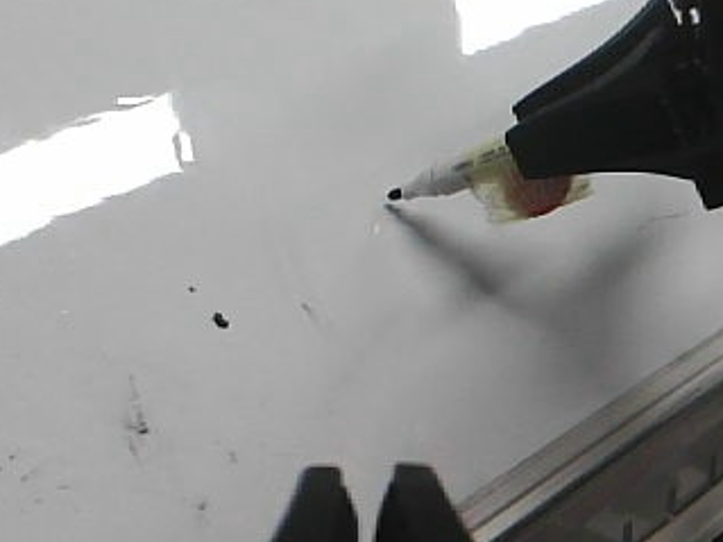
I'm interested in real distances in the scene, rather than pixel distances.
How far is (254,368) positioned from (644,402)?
17.4 cm

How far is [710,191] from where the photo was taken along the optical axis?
1.233 feet

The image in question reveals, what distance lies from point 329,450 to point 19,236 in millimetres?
135

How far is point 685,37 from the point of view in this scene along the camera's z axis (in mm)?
376

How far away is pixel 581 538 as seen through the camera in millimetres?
571

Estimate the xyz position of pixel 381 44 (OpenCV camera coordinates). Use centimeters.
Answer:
(0.9, -10.5, 51.4)

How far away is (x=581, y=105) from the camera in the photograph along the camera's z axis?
1.326ft

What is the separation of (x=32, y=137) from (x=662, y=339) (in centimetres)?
28.4

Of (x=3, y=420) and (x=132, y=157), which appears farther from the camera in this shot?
(x=132, y=157)

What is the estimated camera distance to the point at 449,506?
104 mm

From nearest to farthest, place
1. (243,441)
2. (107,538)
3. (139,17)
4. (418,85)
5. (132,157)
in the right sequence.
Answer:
(107,538), (243,441), (132,157), (139,17), (418,85)

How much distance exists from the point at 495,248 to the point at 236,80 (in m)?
0.133

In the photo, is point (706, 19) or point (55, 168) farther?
point (55, 168)

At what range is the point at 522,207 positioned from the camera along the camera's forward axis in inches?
17.63

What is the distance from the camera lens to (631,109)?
0.393 meters

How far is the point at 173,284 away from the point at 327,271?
2.52 inches

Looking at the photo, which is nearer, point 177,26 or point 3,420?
point 3,420

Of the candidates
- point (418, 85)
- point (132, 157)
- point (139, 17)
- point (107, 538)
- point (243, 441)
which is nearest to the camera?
point (107, 538)

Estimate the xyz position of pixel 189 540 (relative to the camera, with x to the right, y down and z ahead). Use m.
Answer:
(-0.057, 0.089, 0.376)

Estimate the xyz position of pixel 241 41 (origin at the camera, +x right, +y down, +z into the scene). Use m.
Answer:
(-0.052, -0.099, 0.480)

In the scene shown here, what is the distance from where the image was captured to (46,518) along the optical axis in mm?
361

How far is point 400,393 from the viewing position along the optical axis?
435 millimetres

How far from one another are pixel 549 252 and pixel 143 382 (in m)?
0.197
